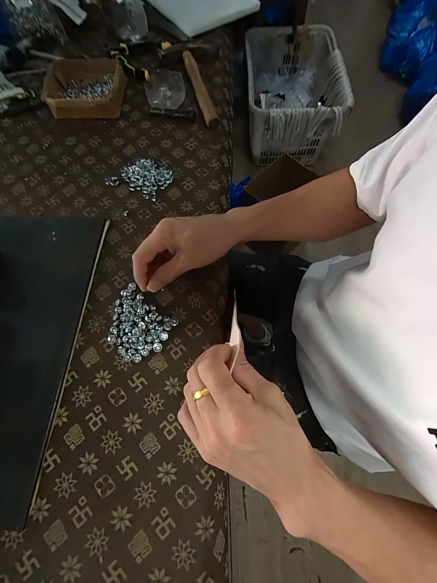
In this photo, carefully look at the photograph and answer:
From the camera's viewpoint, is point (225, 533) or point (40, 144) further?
point (40, 144)

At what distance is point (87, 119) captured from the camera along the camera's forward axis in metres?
0.470

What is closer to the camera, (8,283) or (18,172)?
(8,283)

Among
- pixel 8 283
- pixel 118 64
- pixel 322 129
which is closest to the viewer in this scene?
pixel 8 283

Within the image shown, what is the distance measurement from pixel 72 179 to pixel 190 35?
46.0cm

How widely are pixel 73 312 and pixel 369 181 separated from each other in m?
0.430

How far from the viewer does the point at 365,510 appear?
0.605ft

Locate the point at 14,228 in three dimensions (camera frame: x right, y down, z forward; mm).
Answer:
(-325, -100, 388)

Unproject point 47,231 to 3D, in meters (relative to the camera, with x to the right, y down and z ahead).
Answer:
(-0.270, -0.094, 0.384)

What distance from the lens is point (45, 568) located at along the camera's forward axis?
0.256 meters

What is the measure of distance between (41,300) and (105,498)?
0.867ft

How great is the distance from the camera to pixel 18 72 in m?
0.511

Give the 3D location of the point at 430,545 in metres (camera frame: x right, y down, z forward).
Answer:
(0.161, 0.194, 0.186)

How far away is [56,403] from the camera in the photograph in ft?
1.015

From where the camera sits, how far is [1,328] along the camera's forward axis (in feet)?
1.098

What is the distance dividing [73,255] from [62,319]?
0.099 metres

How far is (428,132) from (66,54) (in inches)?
28.73

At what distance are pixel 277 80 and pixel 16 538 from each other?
1955mm

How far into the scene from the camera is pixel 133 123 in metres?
0.473

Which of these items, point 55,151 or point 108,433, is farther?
point 55,151

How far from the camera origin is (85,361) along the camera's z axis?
0.328m

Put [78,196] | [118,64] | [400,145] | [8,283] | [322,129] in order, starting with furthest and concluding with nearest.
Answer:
[322,129] → [118,64] → [78,196] → [8,283] → [400,145]

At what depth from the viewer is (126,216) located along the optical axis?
404mm
